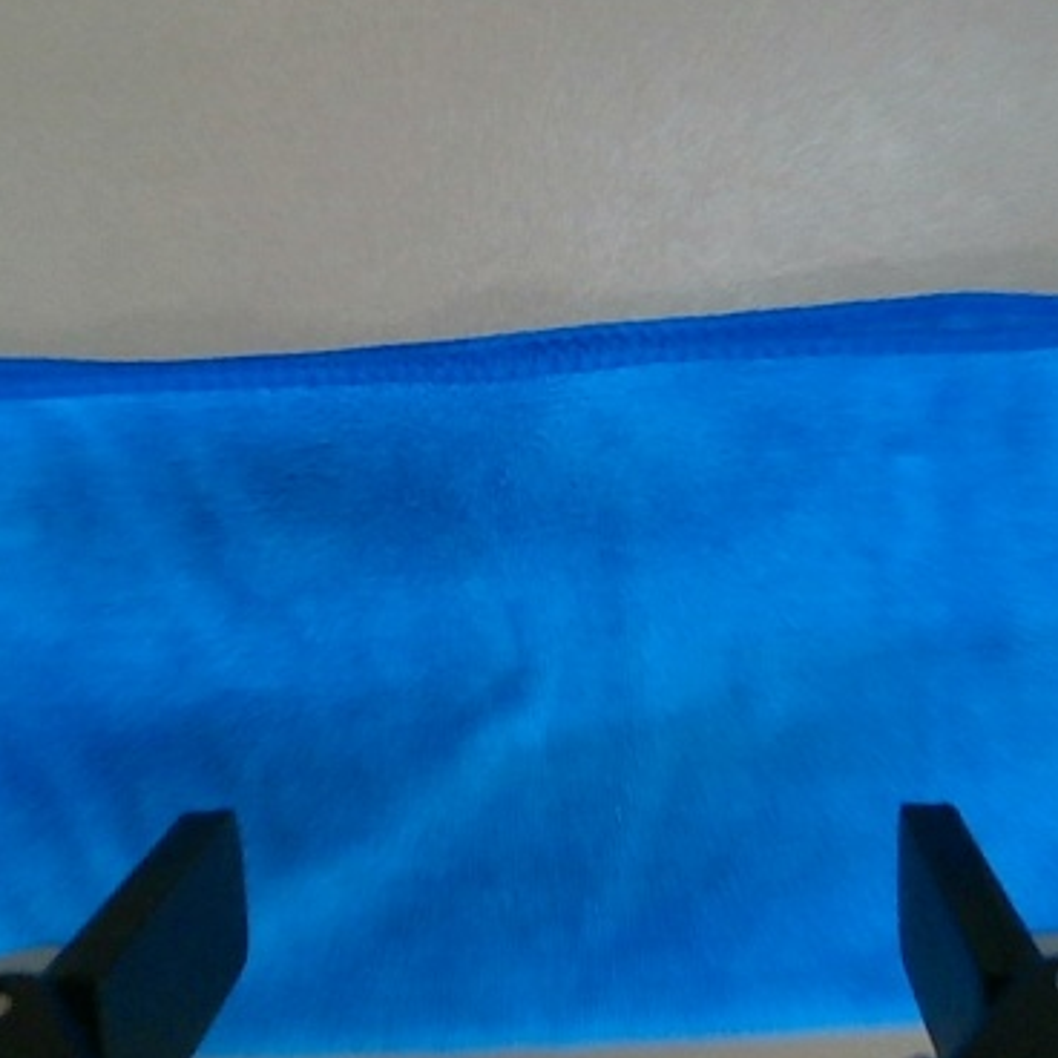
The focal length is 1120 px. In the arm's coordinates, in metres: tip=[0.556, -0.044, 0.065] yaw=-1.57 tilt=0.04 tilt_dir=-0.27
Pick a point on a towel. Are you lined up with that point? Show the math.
Towel: pixel (553, 665)
Going straight down, the gripper lands at: (586, 695)
Offset right in the picture ≈ -0.007 m
Offset up in the picture ≈ 0.006 m
Picture right, in the arm's axes = (cos(yaw), sin(yaw)) = (cos(-1.57), sin(-1.57)) = (0.001, -1.000)
Picture up, in the arm's axes = (-sin(yaw), cos(yaw)) = (1.000, 0.001)
Move = offset right × picture right + offset up × picture up = -0.007 × (0.001, -1.000) + 0.006 × (1.000, 0.001) = (0.006, 0.007) m
Target = tip + move = (0.556, -0.044) + (0.006, 0.007) = (0.562, -0.037) m
Distance to move = √(0.006² + 0.007²) = 0.009 m
Lined up (within 0.02 m)? 0.009 < 0.02, so yes
